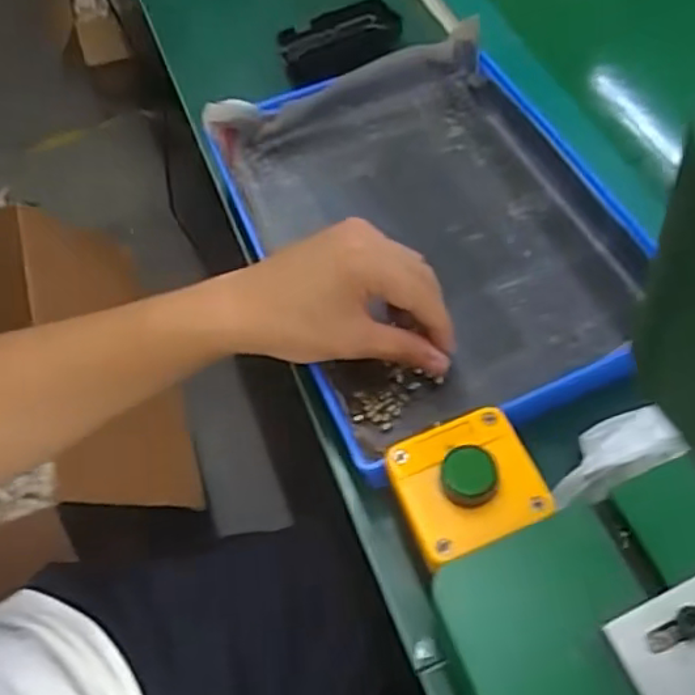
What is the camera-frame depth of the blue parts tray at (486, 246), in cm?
50.8
